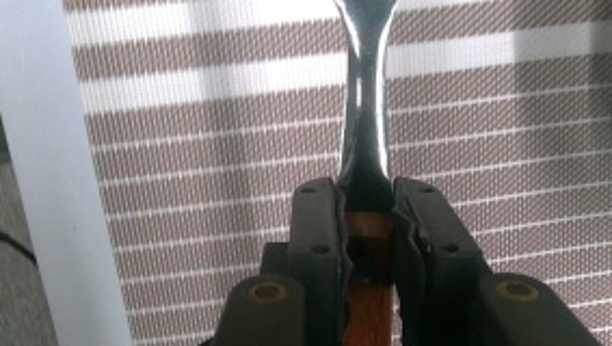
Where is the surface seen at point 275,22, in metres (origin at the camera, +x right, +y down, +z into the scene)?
(-0.010, -0.052, 0.165)

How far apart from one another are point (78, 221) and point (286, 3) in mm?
110

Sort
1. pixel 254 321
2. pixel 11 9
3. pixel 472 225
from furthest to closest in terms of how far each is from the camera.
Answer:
pixel 472 225 → pixel 11 9 → pixel 254 321

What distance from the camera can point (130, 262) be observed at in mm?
180

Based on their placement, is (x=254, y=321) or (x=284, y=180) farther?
(x=284, y=180)

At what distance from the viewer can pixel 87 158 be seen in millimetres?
172

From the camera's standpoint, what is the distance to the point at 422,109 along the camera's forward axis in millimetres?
174

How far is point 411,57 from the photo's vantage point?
0.559ft

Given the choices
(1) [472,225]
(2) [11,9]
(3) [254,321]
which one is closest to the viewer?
(3) [254,321]

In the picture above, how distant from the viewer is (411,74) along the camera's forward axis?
0.171 m

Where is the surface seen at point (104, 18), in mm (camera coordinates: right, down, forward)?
(-68, -52, 162)

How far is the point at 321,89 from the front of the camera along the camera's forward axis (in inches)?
6.72

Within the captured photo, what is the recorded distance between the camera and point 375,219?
96mm

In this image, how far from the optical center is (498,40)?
0.560ft

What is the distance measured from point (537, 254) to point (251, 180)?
0.119 meters

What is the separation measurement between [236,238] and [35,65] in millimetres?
92

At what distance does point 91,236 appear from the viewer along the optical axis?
0.178 meters

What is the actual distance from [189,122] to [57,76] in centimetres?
4.7

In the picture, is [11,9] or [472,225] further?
[472,225]

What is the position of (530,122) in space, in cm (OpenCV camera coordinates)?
(8.6, -1.9, 17.7)

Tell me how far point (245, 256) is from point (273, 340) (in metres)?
0.124

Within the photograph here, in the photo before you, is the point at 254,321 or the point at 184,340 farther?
the point at 184,340

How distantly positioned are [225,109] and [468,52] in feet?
0.296
